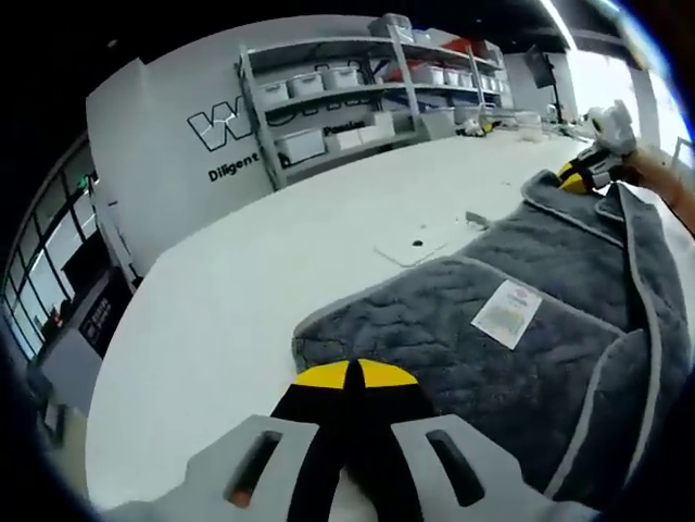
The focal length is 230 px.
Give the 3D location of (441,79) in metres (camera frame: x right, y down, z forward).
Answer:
(1.115, -2.262, 2.063)

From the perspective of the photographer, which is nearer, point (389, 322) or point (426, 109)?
point (389, 322)

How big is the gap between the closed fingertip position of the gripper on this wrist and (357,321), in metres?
0.020

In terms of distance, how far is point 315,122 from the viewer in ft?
7.125

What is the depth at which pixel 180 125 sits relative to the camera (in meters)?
1.466

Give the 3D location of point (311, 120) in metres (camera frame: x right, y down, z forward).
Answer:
(-0.446, -1.524, 2.141)

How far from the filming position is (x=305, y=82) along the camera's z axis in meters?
1.536

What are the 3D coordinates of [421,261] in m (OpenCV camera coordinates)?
(0.060, 0.000, 0.192)

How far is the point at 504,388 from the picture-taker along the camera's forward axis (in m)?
0.078

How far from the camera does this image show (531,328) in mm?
97

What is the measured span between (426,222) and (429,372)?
7.30 inches

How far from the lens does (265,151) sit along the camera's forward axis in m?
1.990

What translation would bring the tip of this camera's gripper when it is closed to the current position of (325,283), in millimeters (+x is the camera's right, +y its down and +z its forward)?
(-21, -31, 79)

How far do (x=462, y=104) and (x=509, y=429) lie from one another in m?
4.331

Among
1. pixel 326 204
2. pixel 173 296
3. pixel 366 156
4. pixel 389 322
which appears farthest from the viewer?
pixel 366 156

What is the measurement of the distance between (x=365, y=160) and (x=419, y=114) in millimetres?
1719

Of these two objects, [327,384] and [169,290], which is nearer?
[327,384]

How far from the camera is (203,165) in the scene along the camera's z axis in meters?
1.765

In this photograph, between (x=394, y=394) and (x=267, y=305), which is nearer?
(x=394, y=394)

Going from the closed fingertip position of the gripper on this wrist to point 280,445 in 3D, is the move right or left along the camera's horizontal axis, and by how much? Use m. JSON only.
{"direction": "left", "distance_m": 0.019}

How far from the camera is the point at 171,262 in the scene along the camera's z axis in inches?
16.95

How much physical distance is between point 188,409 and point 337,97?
284.3 centimetres

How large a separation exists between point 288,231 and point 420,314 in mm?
265

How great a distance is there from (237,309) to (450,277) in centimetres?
19.3

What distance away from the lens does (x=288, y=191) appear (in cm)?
62.9

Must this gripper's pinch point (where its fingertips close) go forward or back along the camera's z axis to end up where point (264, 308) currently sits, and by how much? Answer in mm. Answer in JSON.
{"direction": "forward", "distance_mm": 70}

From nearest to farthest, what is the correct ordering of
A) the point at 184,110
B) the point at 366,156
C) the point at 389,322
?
the point at 389,322 → the point at 184,110 → the point at 366,156
